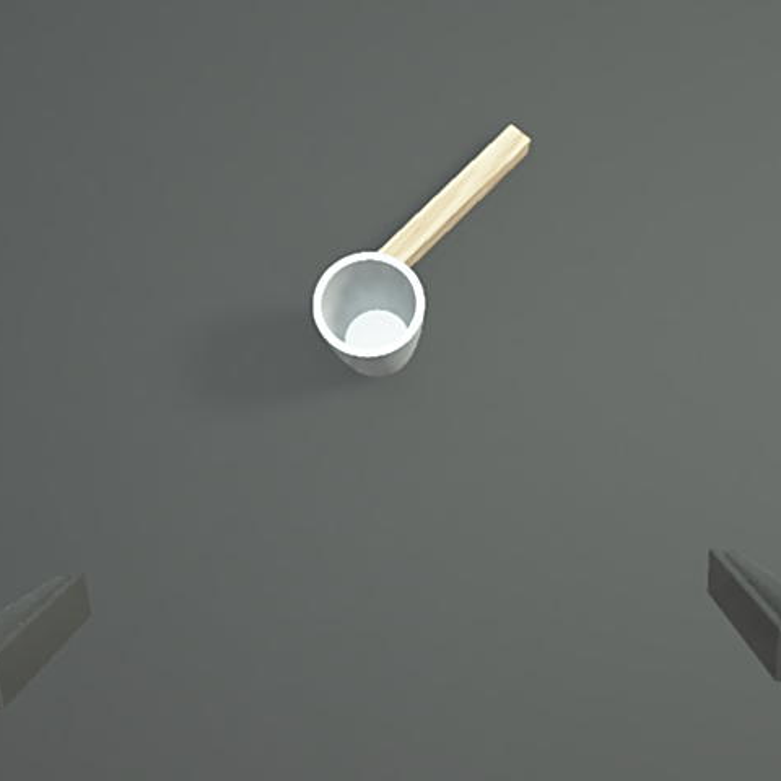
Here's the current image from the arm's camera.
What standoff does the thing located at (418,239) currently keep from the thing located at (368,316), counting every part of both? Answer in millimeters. 11
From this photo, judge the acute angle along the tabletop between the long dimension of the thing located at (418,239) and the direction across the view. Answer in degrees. 46
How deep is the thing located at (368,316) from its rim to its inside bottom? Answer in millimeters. 55
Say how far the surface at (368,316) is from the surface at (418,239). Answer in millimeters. 51
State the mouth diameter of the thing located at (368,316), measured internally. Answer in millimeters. 46
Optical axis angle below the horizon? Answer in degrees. 75
